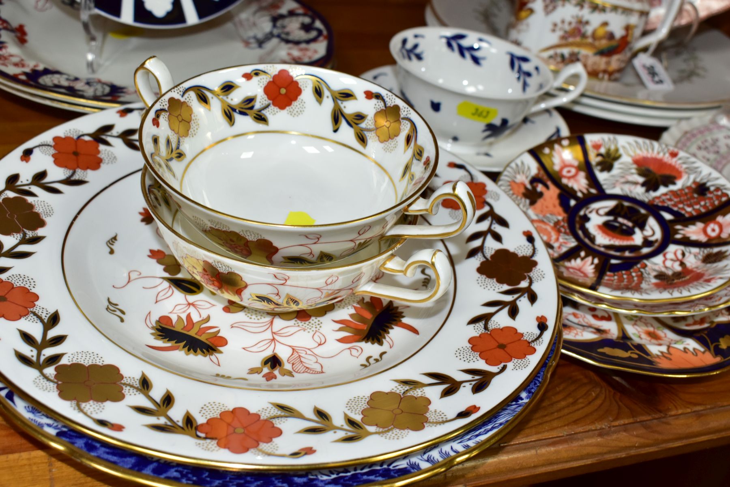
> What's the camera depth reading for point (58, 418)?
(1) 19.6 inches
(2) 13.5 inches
2
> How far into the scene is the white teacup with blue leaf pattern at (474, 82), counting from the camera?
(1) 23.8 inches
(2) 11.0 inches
1
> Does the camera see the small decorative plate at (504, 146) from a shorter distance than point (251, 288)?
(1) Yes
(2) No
2
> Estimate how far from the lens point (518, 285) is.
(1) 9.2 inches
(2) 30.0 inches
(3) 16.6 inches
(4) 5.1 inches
3
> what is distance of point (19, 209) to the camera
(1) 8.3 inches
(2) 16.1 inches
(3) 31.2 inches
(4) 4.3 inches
2
